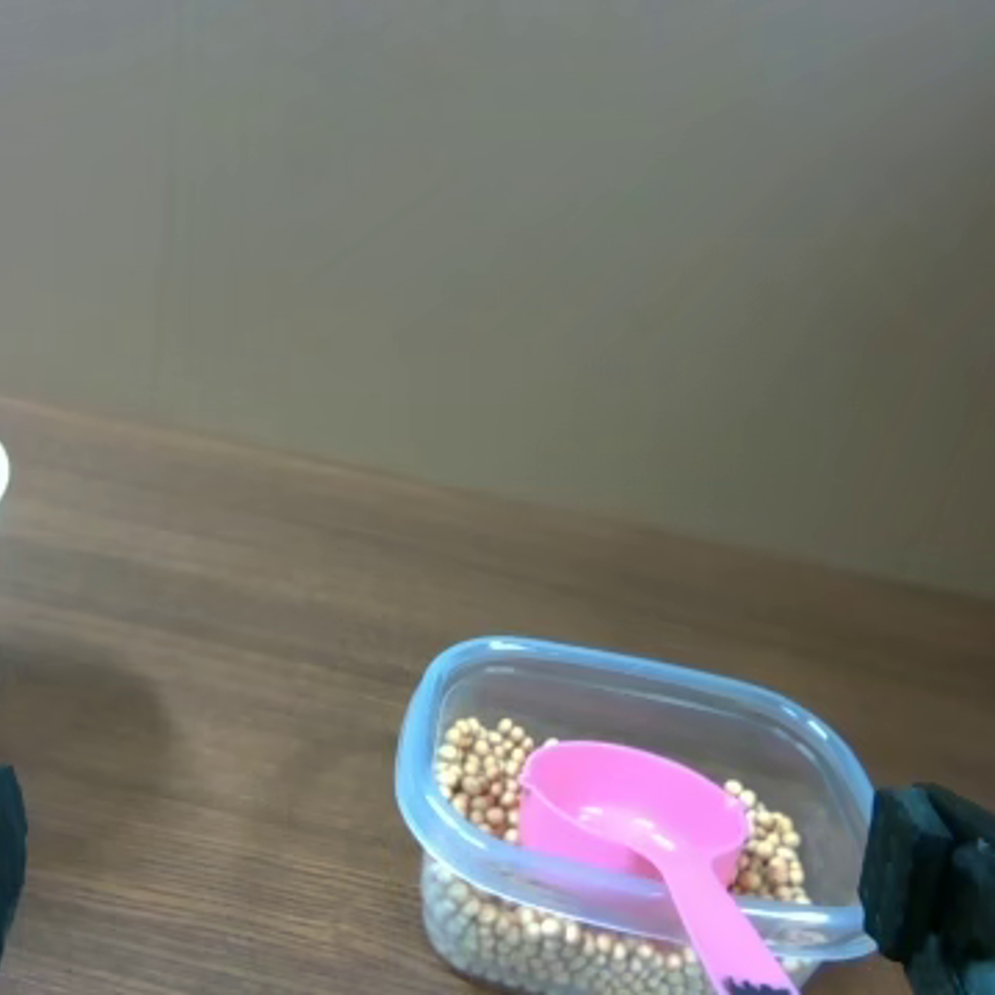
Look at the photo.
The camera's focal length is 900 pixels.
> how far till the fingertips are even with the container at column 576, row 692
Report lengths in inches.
8.3
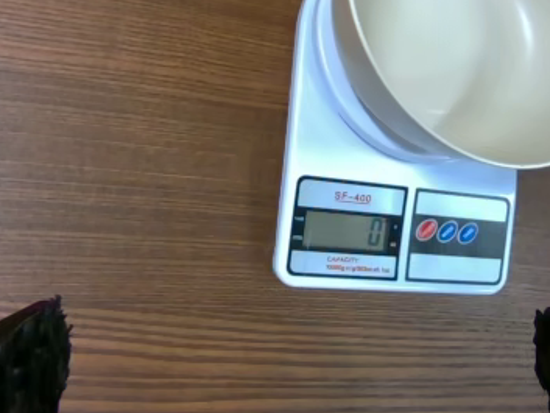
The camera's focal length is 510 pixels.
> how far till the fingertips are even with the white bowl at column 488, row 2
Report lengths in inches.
9.5
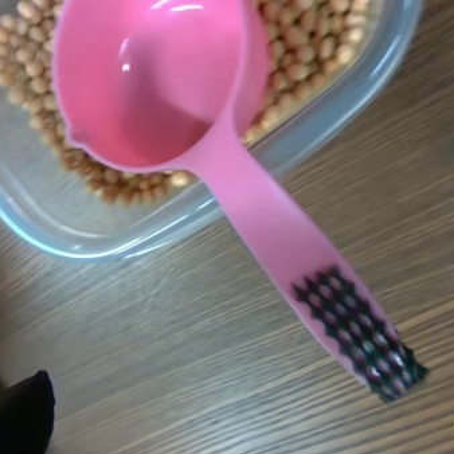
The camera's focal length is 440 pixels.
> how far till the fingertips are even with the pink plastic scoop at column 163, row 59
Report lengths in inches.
4.2
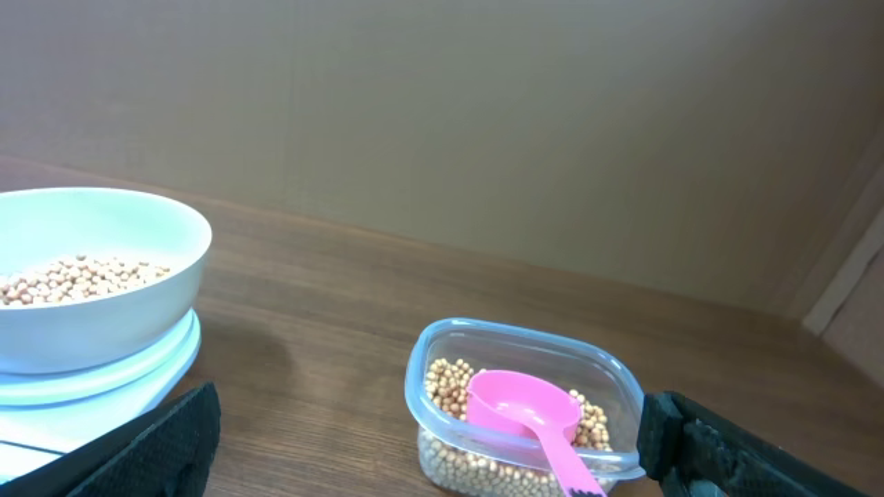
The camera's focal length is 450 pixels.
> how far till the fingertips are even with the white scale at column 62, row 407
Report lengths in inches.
4.9
